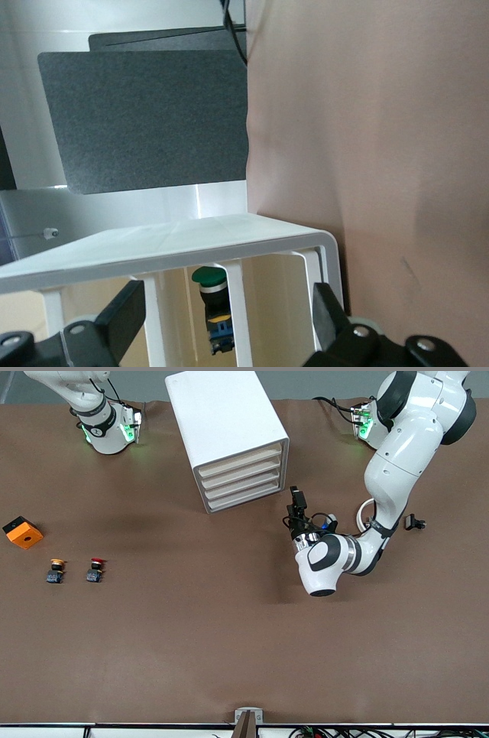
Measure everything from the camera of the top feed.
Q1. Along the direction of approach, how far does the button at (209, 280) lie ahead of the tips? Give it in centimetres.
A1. About 10.6 cm

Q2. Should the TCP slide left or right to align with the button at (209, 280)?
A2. Left

